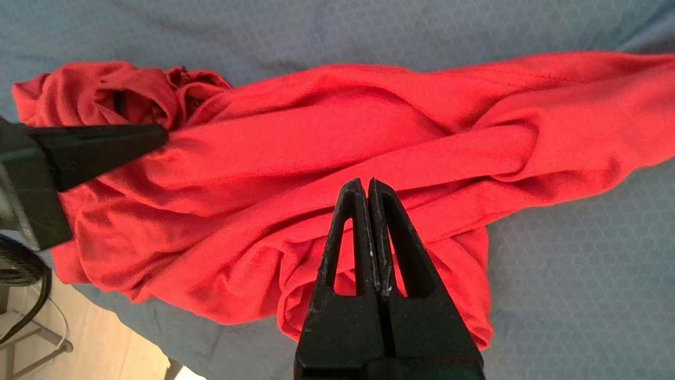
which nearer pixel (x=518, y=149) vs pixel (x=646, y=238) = pixel (x=518, y=149)
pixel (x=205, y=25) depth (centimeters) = 24.8
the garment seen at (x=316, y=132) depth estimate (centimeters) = 21.0
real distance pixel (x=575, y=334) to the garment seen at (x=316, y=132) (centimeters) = 20.9
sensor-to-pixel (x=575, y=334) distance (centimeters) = 21.5
